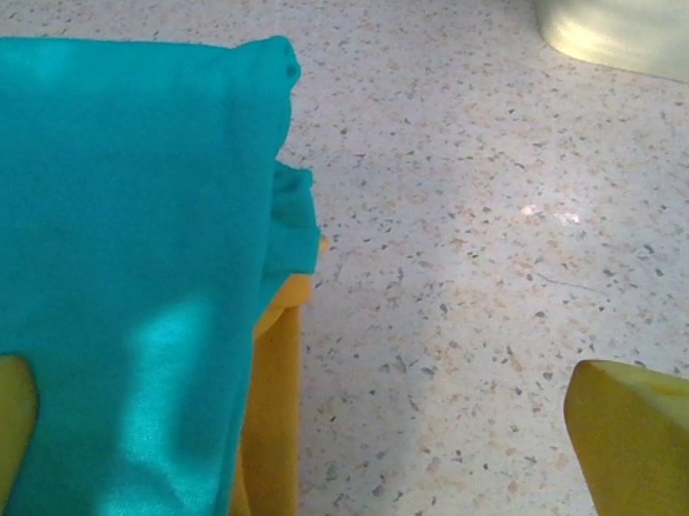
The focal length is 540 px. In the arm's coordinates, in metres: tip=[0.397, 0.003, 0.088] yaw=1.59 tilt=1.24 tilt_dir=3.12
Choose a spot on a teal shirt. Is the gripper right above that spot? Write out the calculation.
Teal shirt: at (57, 250)
Spot straight below the gripper: (279, 462)
Gap right in the image ≈ -0.044 m
Gap up in the image ≈ 0.018 m
Image right, in the arm's axes = (cos(yaw), sin(yaw)) = (cos(1.59), sin(1.59)) = (-0.019, 1.000)
Image up, in the arm's axes = (-sin(yaw), cos(yaw)) = (-1.000, -0.019)
Move = gap right * image right + gap up * image up = -0.044 * (-0.019, 1.000) + 0.018 * (-1.000, -0.019) = (-0.017, -0.044) m
New position = tip + move = (0.397, 0.003) + (-0.017, -0.044) = (0.380, -0.041) m
Distance to move = sqrt((-0.017)^2 + (-0.044)^2) = 0.047 m
Lined up (within 0.02 m)? 0.047 >= 0.02, so no
